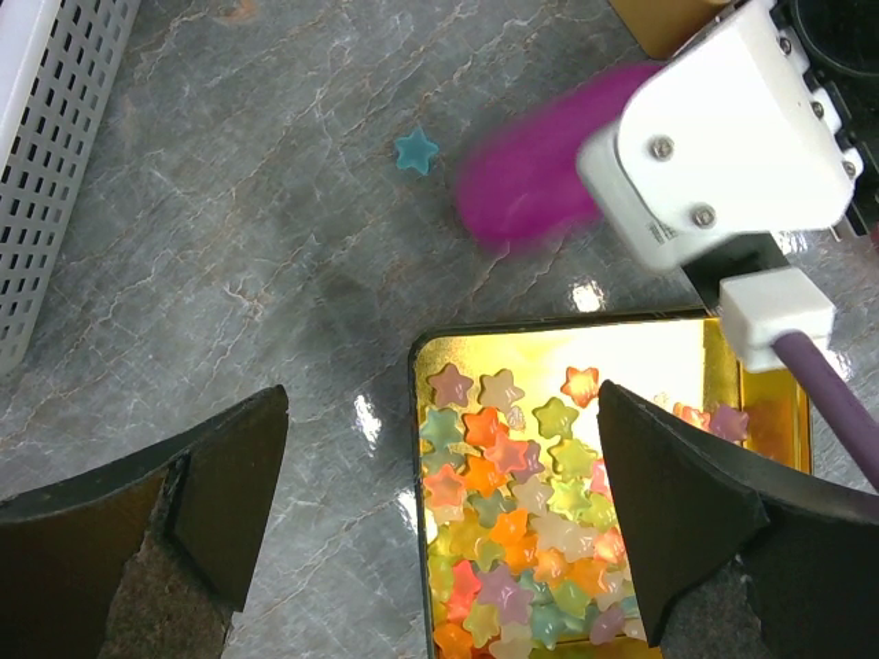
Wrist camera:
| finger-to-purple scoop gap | 13 cm |
